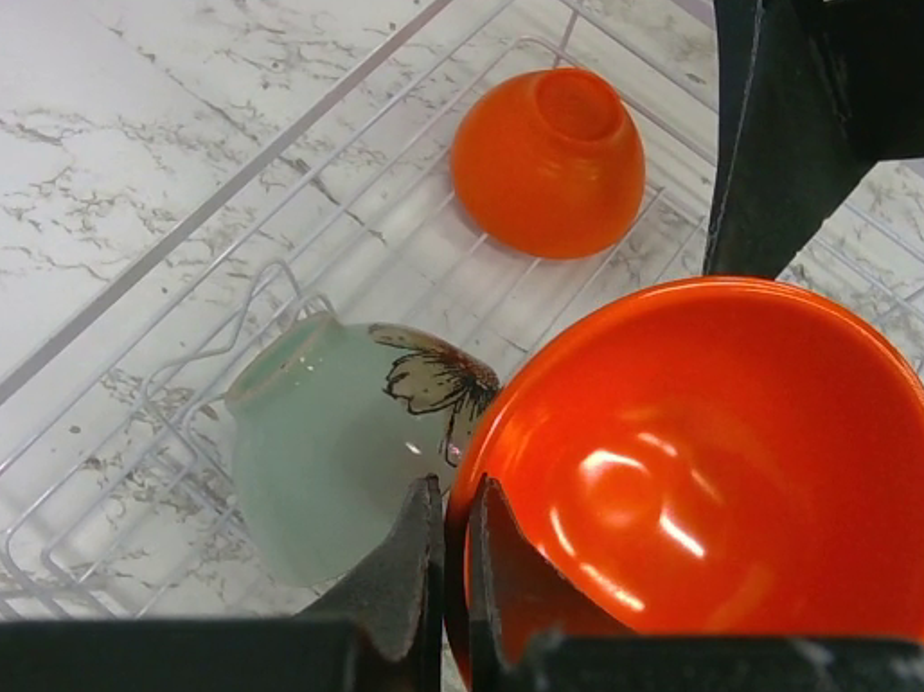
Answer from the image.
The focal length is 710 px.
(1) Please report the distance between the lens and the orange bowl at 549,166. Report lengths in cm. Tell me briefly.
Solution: Estimated at 34.6 cm.
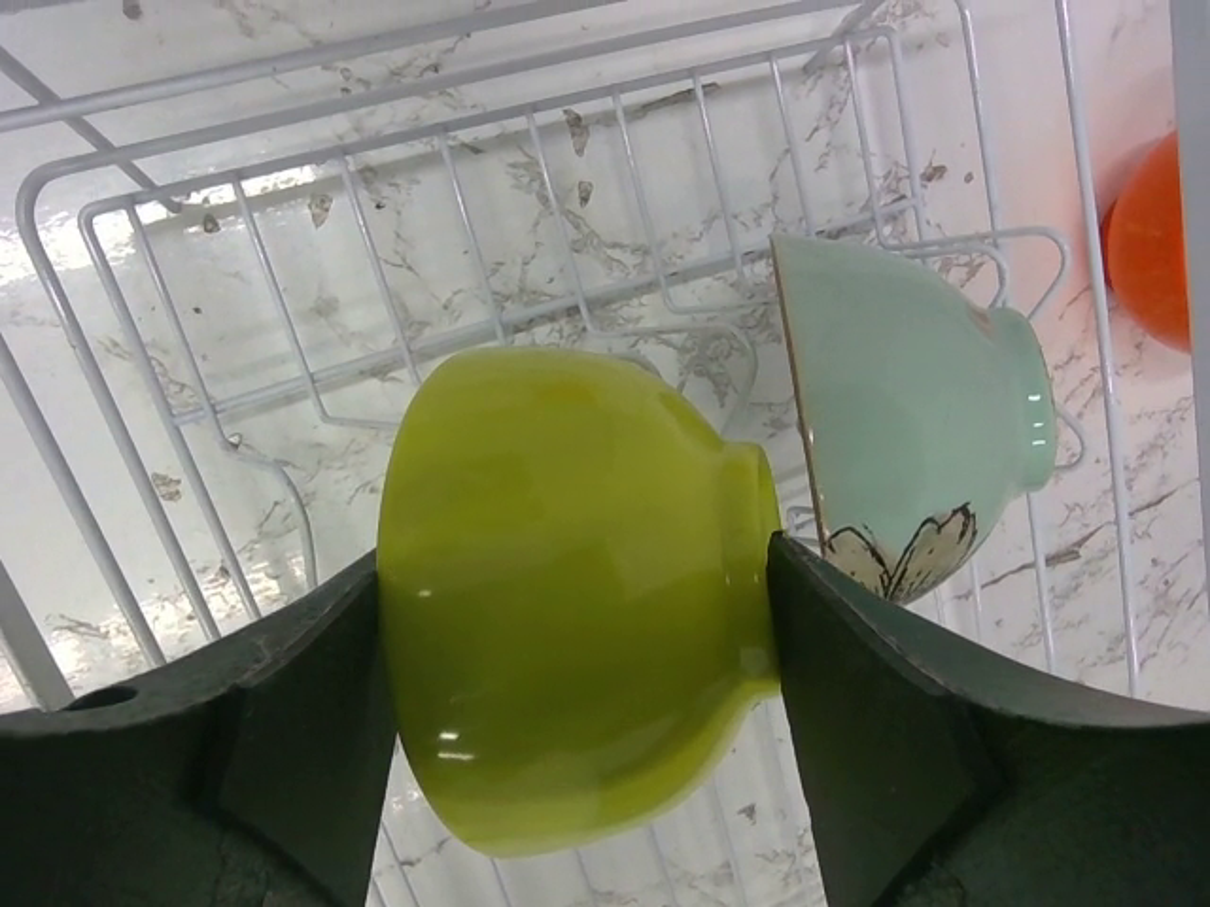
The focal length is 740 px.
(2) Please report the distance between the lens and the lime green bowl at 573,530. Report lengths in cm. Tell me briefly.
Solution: Estimated at 12.5 cm.
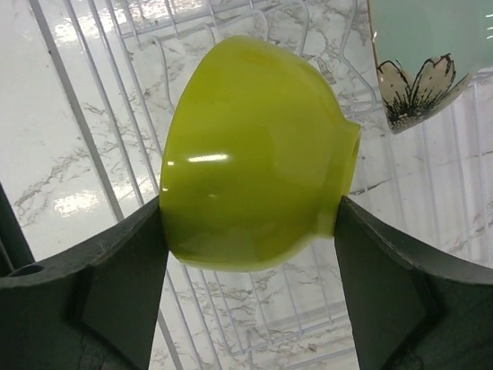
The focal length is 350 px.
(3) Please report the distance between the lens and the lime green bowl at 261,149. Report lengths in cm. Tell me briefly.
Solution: Estimated at 12.1 cm.
